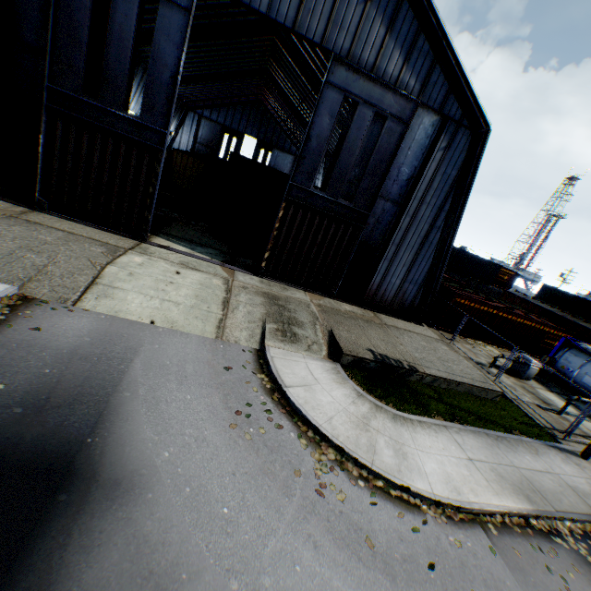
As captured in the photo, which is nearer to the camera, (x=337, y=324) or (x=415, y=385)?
(x=415, y=385)

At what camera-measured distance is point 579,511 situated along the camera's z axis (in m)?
8.56

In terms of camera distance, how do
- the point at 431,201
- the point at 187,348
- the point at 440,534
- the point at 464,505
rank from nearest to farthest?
the point at 440,534 < the point at 464,505 < the point at 187,348 < the point at 431,201

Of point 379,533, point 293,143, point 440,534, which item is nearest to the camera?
point 379,533

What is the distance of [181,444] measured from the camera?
6.18m

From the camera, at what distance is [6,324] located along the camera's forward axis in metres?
7.44

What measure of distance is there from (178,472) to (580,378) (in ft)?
79.0

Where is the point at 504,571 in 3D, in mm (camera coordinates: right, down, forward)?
(4402, 5801, 6219)

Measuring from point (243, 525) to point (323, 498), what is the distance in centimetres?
185

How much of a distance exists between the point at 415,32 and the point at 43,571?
1960cm

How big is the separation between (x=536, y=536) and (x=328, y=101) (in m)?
16.6

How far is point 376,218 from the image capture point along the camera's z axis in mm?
15906

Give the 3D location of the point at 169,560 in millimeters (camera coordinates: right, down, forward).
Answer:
(-1883, 3952, 4414)

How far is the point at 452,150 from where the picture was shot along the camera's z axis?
1515 centimetres

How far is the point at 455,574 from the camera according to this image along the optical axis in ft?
18.9

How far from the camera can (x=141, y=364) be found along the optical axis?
788cm

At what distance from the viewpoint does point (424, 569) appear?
5648mm

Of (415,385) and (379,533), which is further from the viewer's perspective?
(415,385)

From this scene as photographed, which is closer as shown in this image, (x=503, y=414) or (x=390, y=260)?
(x=503, y=414)

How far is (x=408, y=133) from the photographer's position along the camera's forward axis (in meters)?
14.5

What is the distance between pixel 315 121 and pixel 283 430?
42.5 feet

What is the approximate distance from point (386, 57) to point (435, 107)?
329cm

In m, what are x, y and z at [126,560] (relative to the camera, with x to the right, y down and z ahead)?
(-2.42, 3.80, 4.25)
